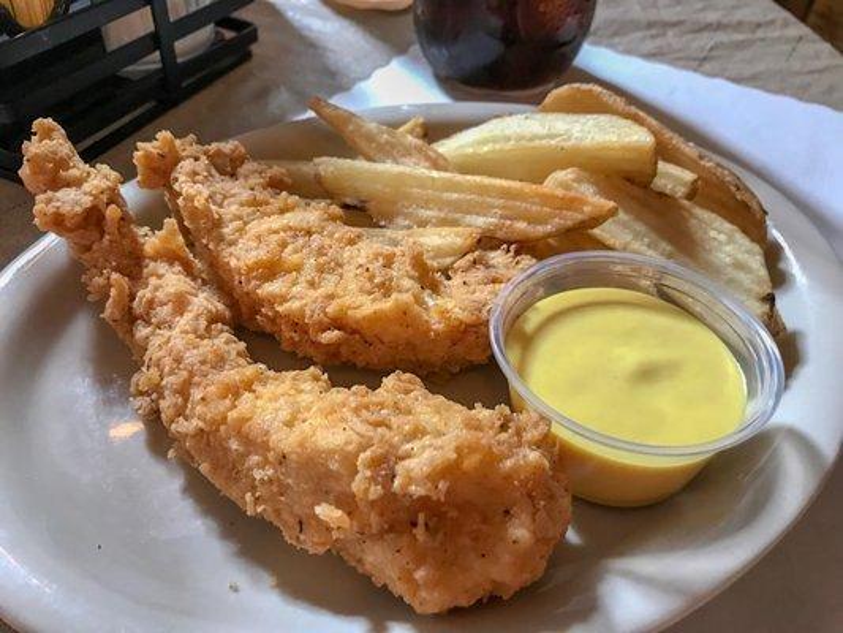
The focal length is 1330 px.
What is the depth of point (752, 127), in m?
0.448
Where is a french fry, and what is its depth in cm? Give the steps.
Pixel: (457, 200)
Endpoints: (321, 181), (609, 216)
Apparent span = sqrt((609 - 321)**2 + (216 - 181)**2) = 290 px
Physical span ~ 7.6 cm
Depth = focal length * physical span / apparent span = 1330 * 7.6 / 290 = 34.9 cm
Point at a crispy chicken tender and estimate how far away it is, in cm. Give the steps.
Pixel: (306, 429)
Endpoints: (21, 173), (533, 576)
Apparent span = sqrt((533 - 21)**2 + (576 - 173)**2) = 652 px
Physical span ~ 13.5 cm
Depth = focal length * physical span / apparent span = 1330 * 13.5 / 652 = 27.5 cm
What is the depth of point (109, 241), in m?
0.326
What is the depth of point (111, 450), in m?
0.307
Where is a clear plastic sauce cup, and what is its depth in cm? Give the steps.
Pixel: (619, 454)
Endpoints: (536, 265), (717, 451)
Apparent span = sqrt((717 - 536)**2 + (451 - 265)**2) = 260 px
Physical span ~ 6.1 cm
Depth = focal length * physical span / apparent span = 1330 * 6.1 / 260 = 31.2 cm
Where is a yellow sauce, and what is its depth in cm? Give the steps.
Pixel: (627, 386)
Endpoints: (532, 307), (706, 459)
Apparent span = sqrt((706 - 532)**2 + (459 - 307)**2) = 231 px
Physical span ~ 5.3 cm
Depth = focal length * physical span / apparent span = 1330 * 5.3 / 231 = 30.5 cm
